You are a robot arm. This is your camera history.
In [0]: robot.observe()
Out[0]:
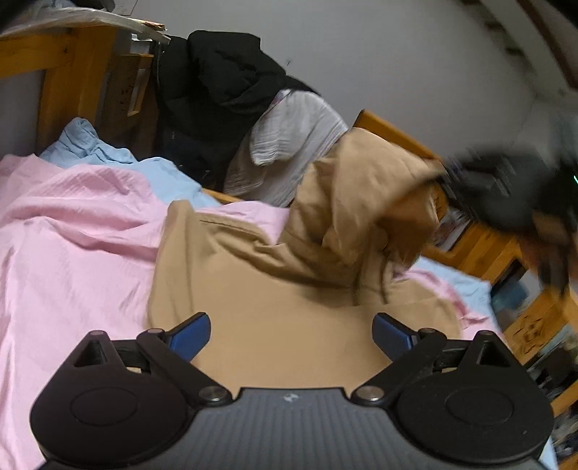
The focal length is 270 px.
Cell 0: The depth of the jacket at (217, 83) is 51.5 centimetres.
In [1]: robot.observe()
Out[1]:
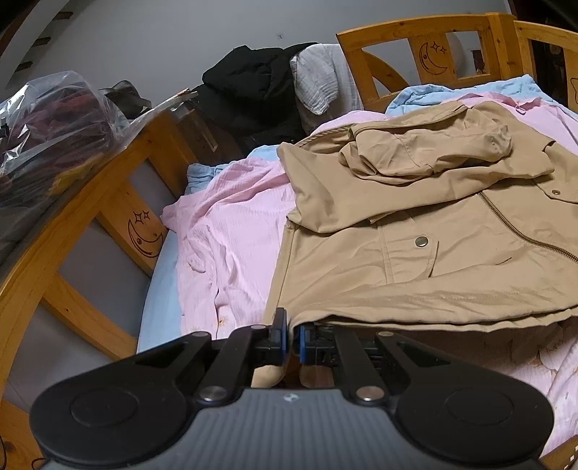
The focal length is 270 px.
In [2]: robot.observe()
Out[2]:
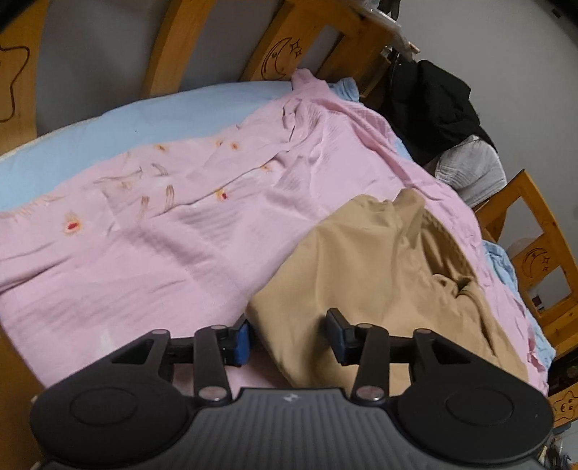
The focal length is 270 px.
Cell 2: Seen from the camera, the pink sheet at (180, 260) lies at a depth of 15.3 centimetres.
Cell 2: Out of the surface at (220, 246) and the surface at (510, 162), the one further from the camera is the surface at (510, 162).
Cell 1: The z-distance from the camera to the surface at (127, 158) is 44.3 centimetres.
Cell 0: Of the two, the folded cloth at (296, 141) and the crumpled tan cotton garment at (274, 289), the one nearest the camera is the crumpled tan cotton garment.
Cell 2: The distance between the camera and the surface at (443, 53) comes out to 137.3 centimetres.
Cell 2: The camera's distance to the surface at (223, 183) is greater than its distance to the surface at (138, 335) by 9.3 centimetres.
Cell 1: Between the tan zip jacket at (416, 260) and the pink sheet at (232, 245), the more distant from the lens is the pink sheet.
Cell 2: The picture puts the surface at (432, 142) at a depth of 74.9 centimetres.
